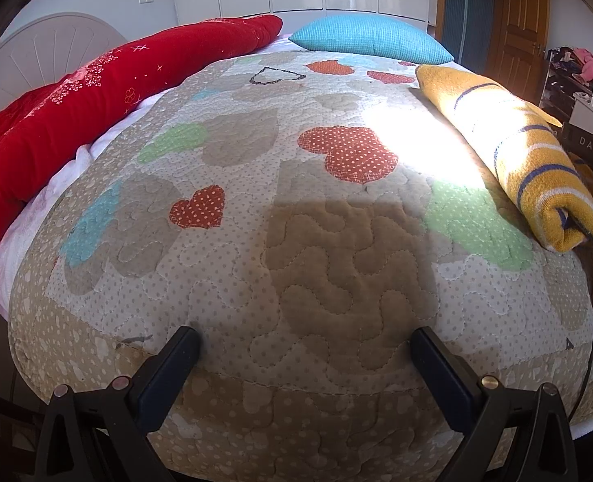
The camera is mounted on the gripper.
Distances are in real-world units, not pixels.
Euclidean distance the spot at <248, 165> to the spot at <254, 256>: 3.6 in.
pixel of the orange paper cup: Orange paper cup not visible.
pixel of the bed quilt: <308, 268>
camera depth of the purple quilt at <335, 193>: Purple quilt not found.
